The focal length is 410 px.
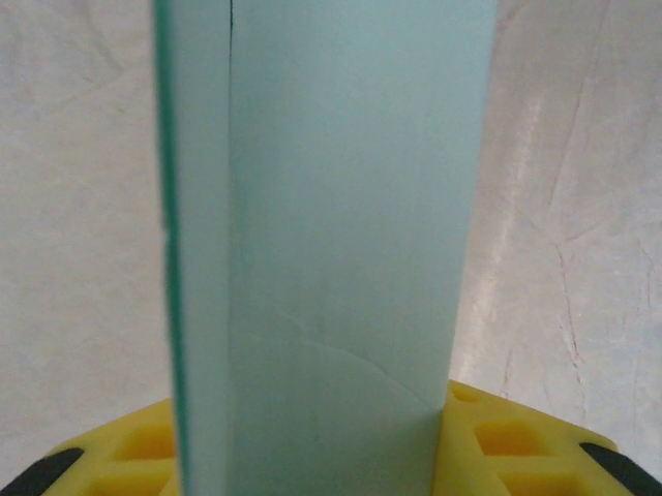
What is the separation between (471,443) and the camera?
63 mm

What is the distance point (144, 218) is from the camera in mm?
181

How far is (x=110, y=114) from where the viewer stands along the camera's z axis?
17.8cm

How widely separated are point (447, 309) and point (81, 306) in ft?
0.579

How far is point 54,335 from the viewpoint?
184 millimetres

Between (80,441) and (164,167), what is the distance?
133mm

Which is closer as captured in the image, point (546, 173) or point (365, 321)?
point (365, 321)

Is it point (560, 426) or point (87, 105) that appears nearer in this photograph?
point (560, 426)

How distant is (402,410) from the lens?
0.067m

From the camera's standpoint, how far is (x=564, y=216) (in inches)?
7.21

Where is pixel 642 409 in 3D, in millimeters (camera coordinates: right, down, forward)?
(149, 75, 189)

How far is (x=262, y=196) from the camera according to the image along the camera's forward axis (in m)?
0.056

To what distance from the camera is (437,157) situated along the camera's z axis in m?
0.061

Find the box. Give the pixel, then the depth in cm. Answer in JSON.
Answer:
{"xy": [341, 207], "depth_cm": 5.8}

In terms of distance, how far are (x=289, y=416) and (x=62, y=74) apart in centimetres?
18.9

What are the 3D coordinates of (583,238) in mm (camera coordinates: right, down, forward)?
(118, -5, 184)

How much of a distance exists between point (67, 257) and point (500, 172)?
19.9 cm
